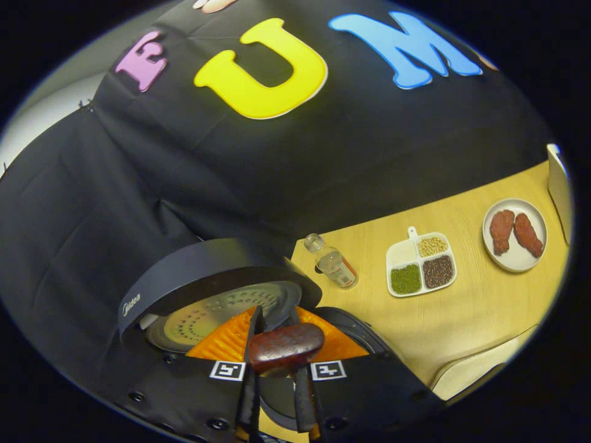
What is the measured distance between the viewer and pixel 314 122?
434 millimetres

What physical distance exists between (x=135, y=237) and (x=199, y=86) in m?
0.746

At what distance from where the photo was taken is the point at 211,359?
0.066 meters

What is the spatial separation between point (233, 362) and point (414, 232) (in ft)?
1.670

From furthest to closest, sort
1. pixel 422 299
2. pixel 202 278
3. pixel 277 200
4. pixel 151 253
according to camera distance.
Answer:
1. pixel 151 253
2. pixel 277 200
3. pixel 422 299
4. pixel 202 278

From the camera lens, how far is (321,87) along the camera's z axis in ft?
1.180

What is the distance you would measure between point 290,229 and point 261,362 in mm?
661

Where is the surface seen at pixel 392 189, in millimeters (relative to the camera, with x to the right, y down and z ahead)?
(279, -103, 511)

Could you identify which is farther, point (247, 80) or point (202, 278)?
point (247, 80)

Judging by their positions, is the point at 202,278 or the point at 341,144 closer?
the point at 202,278

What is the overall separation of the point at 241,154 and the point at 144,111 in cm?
48.4

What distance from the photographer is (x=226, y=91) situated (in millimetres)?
397

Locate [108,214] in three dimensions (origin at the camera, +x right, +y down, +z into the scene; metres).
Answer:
(-0.832, -0.045, 0.585)

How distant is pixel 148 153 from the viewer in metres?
0.580

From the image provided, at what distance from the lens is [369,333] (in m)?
0.208

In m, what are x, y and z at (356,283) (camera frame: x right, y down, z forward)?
(0.158, 0.176, 0.460)

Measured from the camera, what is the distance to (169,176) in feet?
2.110

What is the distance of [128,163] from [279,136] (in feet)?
2.411

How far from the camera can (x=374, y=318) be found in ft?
1.170

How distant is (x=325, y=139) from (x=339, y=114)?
0.281 feet

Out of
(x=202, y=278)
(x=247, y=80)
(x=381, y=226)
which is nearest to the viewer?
(x=202, y=278)

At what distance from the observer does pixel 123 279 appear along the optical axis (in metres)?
0.587
